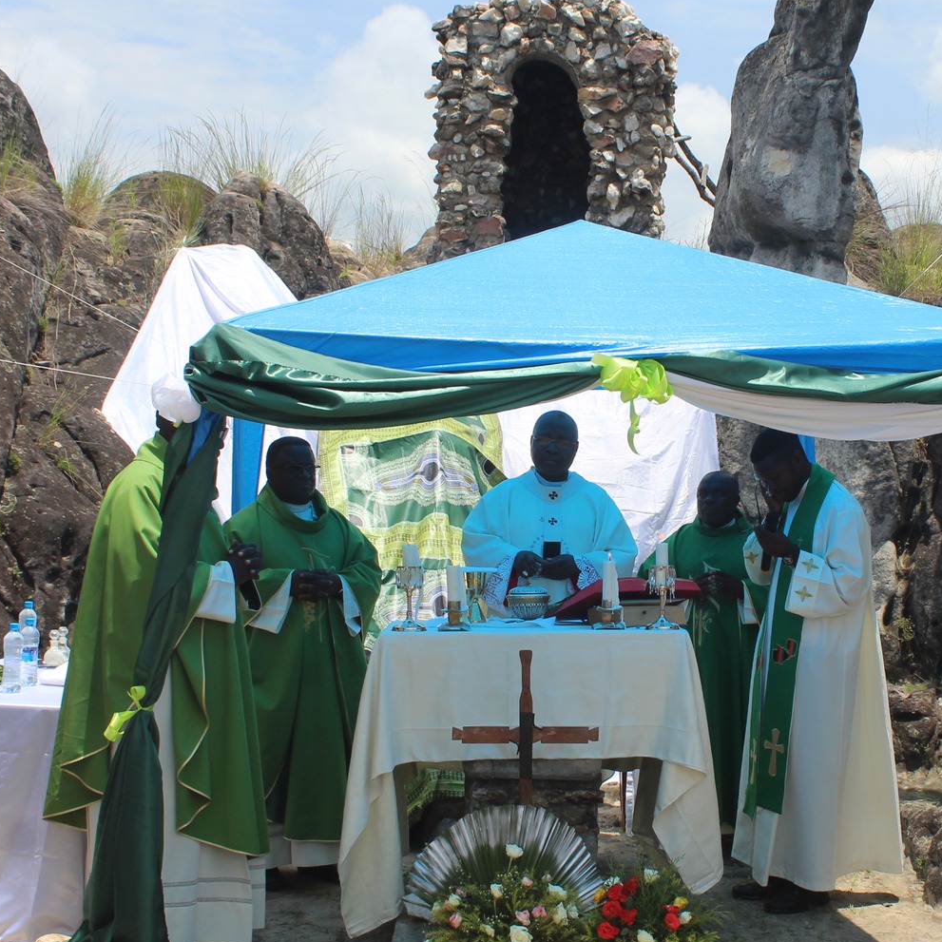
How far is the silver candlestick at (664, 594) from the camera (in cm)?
560.9
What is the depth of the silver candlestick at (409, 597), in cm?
541.0
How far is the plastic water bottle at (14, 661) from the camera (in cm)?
542.2
